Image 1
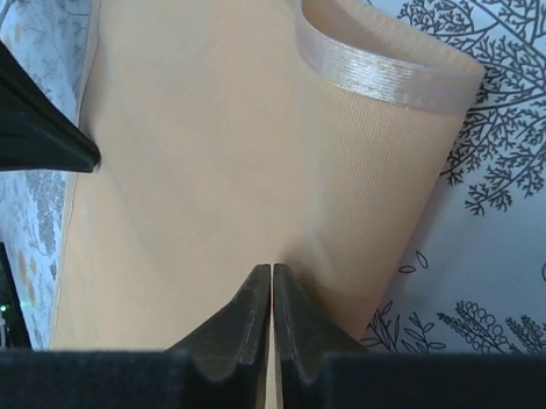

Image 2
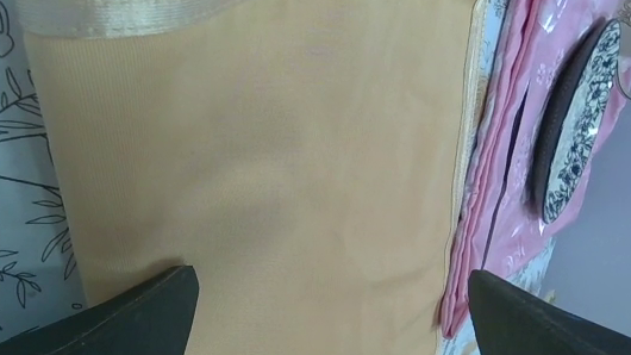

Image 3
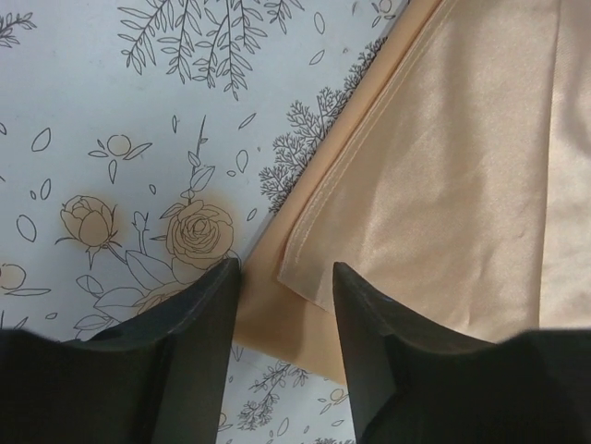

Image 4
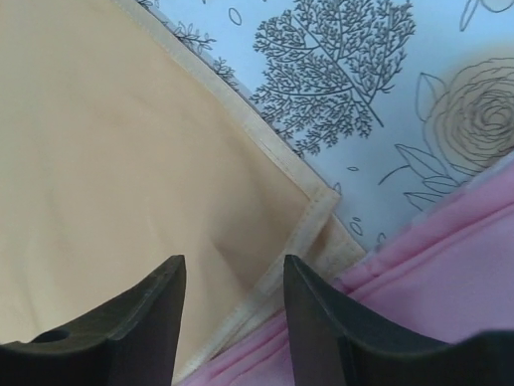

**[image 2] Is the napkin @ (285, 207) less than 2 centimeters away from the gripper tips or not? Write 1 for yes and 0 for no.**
0

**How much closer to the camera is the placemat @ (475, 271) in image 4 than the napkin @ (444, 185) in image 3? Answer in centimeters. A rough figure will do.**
5

